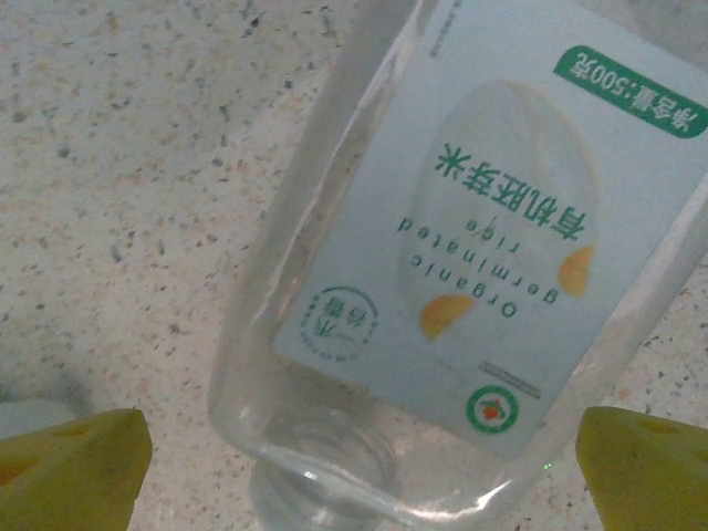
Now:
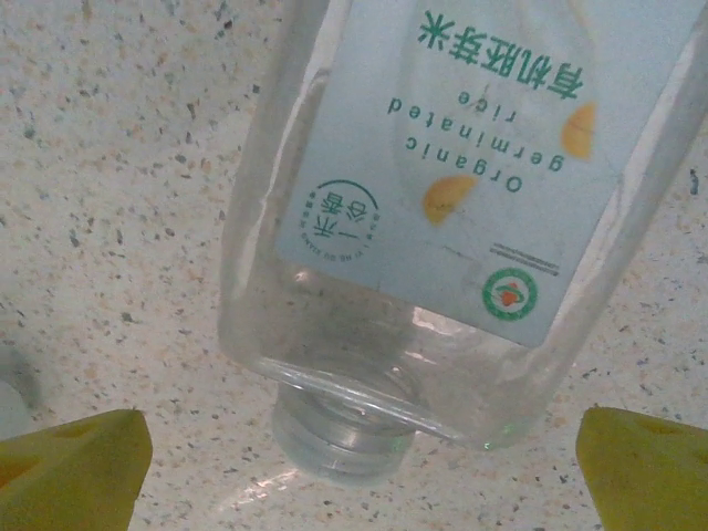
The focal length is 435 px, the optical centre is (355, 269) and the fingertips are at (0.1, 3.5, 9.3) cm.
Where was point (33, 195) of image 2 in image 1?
[72, 214]
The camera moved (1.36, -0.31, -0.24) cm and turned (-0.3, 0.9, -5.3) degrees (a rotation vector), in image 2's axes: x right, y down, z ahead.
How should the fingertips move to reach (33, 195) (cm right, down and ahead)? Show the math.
In image 1: (72, 214)
Lens distortion: small
Corrected for the turn = (72, 214) rotated by (0.3, -0.9, 5.3) degrees = (68, 185)
Shift in x = 68 - 33 = 35 px
Pixels from centre = 68 - 355 = -287 px
Depth = (focal length * move right - pixels from centre * move ahead) / shift = (435 * 1.36 - (-287) * (-0.24)) / 35 = (591.6 - 68.88) / 35 = 522.72 / 35 = 14.9 cm
Right of the camera ~ -11.2 cm
Down from the camera ~ -2.6 cm
From the fingertips = (right, down, depth) - fingertips = (-11.2, -2.6, 14.9) - (0.1, 3.5, 9.3) = (-11.3, -6.1, 5.6) cm
Between the fingers? no
